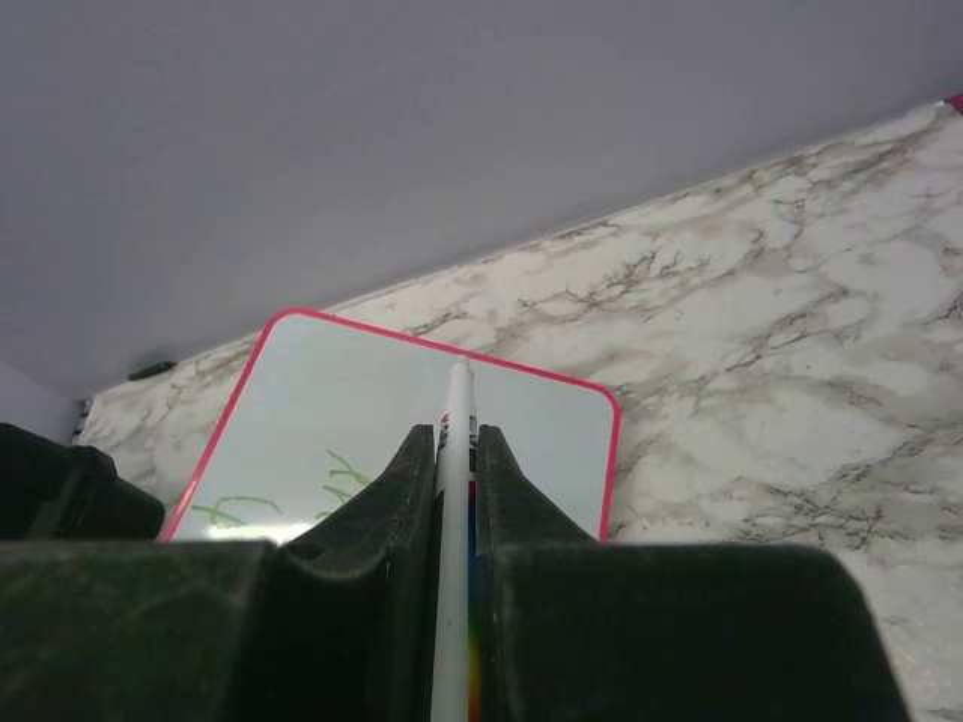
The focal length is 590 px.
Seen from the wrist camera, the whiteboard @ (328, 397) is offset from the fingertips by 11.4 cm to the left.
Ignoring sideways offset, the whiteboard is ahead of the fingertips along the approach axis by 19.6 cm.
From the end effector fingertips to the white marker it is 6.7 cm.
